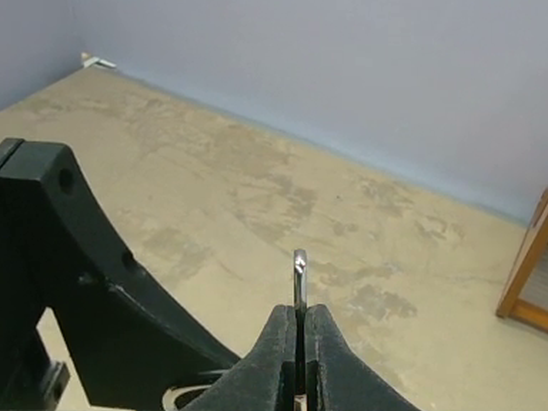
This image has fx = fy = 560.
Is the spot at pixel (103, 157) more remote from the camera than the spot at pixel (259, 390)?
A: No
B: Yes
B: Yes
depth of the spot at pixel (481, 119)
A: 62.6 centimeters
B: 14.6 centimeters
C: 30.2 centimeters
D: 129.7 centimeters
A: 62.6 centimeters
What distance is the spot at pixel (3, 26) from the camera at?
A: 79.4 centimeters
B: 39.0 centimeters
A: 79.4 centimeters
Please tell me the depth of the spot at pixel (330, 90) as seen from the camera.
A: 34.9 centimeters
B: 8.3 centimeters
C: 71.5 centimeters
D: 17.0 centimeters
C: 71.5 centimeters
